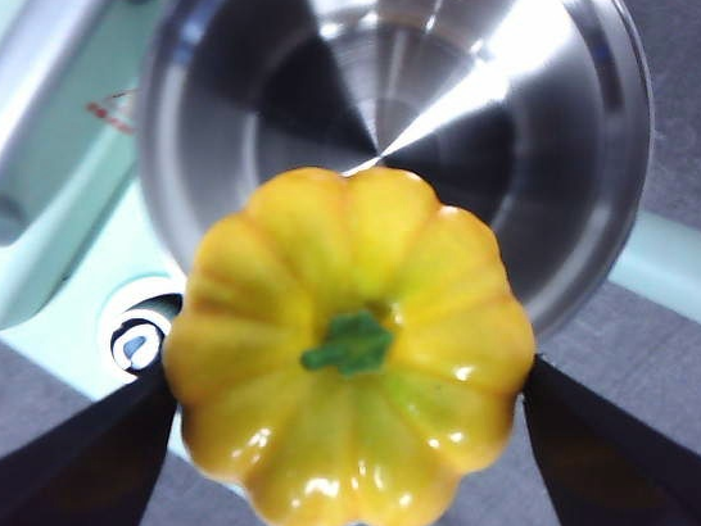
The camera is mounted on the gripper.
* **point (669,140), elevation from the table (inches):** 0.0
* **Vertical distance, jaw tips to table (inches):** 7.8
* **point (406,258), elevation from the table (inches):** 8.3
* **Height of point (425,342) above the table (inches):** 8.5
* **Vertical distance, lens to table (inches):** 12.5
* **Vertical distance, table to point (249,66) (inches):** 4.5
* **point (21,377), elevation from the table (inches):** 0.0
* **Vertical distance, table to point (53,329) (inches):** 2.2
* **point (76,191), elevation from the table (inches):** 3.4
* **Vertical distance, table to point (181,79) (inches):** 5.5
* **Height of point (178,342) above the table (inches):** 8.6
